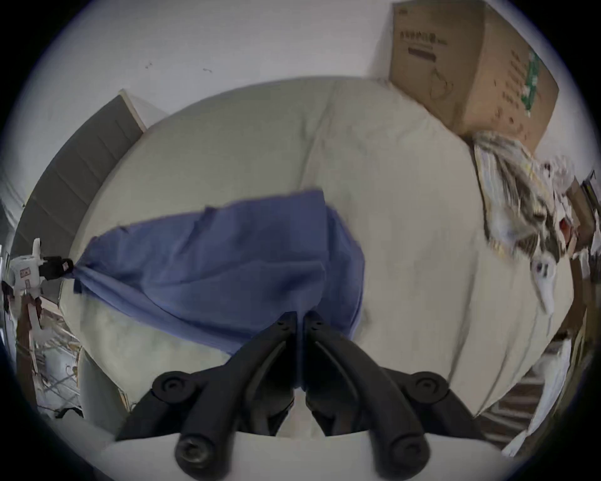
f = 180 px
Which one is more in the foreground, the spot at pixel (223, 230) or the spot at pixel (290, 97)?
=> spot at pixel (223, 230)
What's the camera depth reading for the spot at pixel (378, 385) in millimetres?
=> 43
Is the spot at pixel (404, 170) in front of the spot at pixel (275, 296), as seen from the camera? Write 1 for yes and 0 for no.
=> 0
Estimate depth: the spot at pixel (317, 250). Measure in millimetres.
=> 179
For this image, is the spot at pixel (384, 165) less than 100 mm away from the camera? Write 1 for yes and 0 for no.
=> 0
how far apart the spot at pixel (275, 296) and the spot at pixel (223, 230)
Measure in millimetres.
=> 104
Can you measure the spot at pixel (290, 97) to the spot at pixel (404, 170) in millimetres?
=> 444
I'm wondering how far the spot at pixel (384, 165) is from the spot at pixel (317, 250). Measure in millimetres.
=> 193
